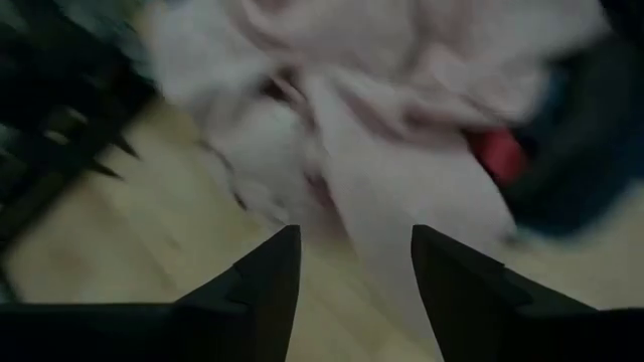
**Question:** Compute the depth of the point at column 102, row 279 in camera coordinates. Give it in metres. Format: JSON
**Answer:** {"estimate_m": 0.514}

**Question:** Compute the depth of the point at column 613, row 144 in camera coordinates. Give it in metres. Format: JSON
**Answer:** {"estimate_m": 0.201}

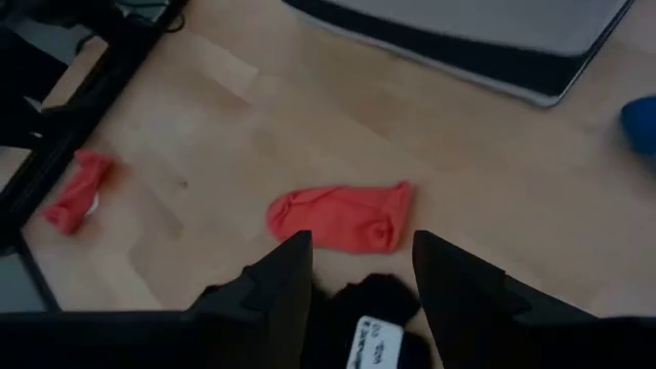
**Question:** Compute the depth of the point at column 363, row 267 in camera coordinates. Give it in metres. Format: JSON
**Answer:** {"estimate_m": 0.317}

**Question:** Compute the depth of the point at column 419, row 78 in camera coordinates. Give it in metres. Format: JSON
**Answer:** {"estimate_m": 0.354}

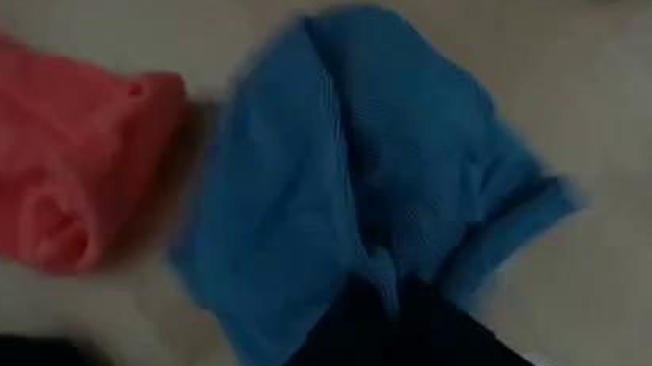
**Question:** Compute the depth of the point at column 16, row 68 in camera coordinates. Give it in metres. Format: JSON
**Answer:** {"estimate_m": 0.157}

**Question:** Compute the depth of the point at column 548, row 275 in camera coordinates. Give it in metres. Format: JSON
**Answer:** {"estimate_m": 0.158}

